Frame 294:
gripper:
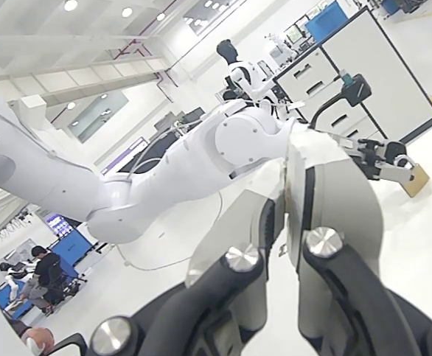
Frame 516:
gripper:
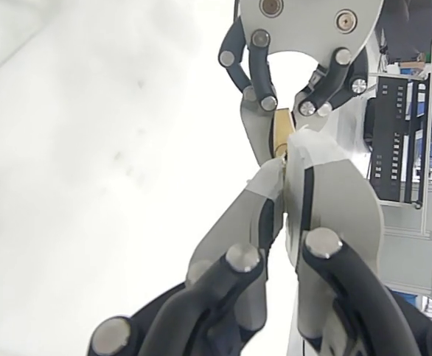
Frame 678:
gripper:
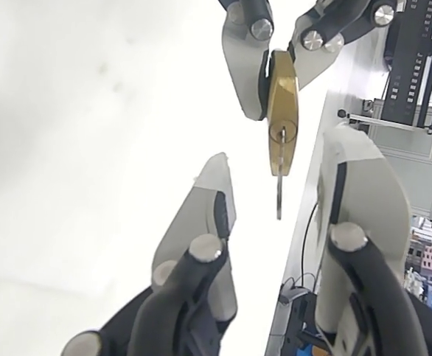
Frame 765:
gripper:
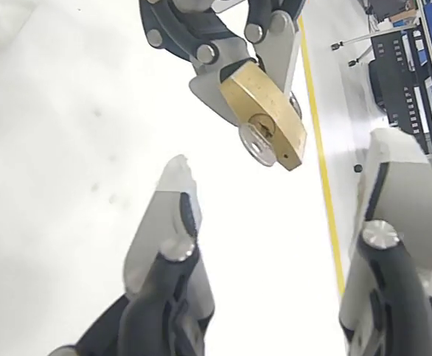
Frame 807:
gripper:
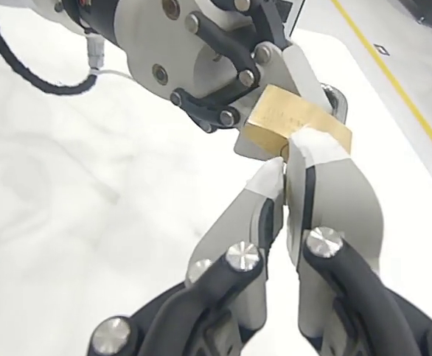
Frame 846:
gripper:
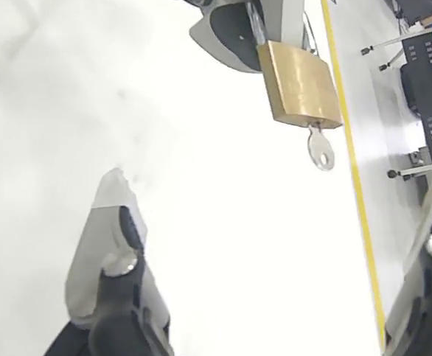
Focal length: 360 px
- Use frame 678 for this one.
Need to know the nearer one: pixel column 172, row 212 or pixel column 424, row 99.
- Pixel column 172, row 212
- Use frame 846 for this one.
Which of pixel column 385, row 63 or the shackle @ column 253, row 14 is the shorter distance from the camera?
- The shackle @ column 253, row 14
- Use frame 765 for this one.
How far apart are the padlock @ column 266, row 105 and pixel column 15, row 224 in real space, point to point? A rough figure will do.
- Roughly 0.2 m
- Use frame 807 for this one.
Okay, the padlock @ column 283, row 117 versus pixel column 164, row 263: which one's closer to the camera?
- The padlock @ column 283, row 117
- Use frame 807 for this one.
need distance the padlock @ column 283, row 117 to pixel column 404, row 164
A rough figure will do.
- Roughly 0.5 m
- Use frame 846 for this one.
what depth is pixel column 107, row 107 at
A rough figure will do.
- Roughly 0.3 m
